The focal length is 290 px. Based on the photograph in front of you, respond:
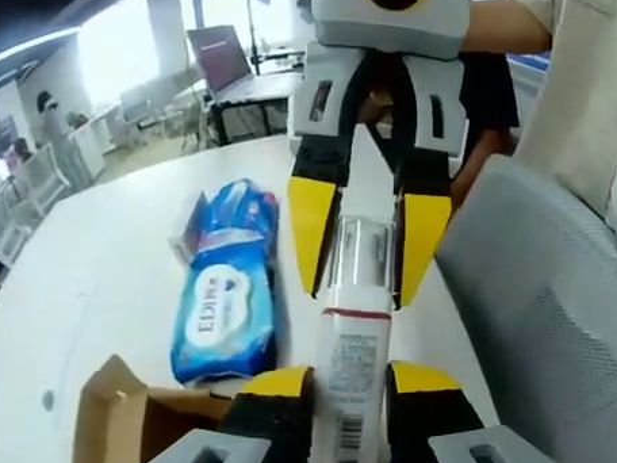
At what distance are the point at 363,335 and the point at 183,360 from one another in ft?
0.74

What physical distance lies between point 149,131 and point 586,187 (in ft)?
16.18

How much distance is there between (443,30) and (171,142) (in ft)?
12.67

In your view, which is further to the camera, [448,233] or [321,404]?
[448,233]

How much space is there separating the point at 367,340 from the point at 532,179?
9.93 inches

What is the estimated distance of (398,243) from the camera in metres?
0.11

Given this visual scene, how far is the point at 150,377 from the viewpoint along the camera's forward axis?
0.27 m

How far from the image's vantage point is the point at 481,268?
0.956 ft

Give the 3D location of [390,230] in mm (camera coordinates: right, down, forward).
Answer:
(35, 0, 118)

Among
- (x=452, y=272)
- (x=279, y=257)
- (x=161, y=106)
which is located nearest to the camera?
(x=452, y=272)

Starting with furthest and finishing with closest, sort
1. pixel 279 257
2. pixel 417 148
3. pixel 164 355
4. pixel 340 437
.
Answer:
pixel 279 257, pixel 164 355, pixel 417 148, pixel 340 437

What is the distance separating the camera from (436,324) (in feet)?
0.89

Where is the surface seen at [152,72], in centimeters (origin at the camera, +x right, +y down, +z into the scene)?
(-269.0, -258.9, 368.6)

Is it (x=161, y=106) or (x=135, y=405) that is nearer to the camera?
(x=135, y=405)

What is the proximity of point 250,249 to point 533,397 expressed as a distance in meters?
0.37

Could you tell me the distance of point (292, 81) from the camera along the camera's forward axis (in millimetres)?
826

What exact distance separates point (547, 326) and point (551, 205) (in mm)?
121

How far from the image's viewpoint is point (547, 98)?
0.19 m

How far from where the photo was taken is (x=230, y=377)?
0.26m

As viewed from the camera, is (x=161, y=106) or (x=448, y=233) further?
(x=161, y=106)

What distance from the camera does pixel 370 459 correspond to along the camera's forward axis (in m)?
0.09

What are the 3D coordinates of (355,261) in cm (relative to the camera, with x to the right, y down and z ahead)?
(1.8, 1.2, 11.2)

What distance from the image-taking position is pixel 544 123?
20.0 centimetres
